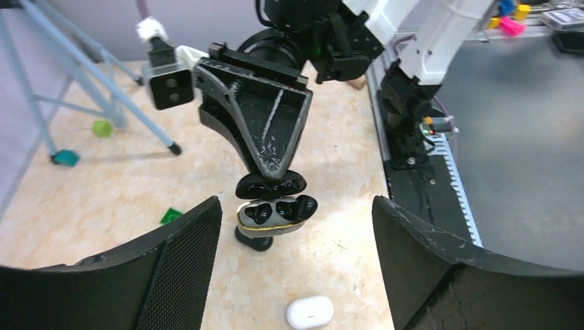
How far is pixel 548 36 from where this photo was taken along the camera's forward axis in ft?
2.35

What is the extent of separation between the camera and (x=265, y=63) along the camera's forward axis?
0.26m

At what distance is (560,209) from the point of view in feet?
1.62

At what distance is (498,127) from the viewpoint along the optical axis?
587 mm

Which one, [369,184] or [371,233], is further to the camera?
[369,184]

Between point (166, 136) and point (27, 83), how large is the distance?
216 millimetres

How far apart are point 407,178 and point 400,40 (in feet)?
1.26

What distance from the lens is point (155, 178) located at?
22.60 inches

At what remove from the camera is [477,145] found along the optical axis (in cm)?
56.8

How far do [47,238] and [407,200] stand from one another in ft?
2.09

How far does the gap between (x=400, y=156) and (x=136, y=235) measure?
0.49 meters

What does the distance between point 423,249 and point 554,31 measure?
93.8 cm

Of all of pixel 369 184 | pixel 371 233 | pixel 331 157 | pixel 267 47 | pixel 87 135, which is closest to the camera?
pixel 267 47

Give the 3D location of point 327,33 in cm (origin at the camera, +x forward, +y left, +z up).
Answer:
(31.5, -3.7, 14.0)

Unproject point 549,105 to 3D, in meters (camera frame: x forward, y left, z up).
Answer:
(0.608, -0.540, 0.124)

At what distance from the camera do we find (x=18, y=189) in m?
0.58

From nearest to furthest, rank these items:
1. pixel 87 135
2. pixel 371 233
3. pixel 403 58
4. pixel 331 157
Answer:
pixel 403 58
pixel 371 233
pixel 331 157
pixel 87 135

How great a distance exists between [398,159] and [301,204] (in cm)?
39.3

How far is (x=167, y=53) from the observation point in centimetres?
26.6

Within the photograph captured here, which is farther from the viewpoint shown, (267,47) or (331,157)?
(331,157)

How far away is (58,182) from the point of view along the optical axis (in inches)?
22.94

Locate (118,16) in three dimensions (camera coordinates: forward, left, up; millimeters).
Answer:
(705, 409, 350)

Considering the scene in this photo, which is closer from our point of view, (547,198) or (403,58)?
(403,58)
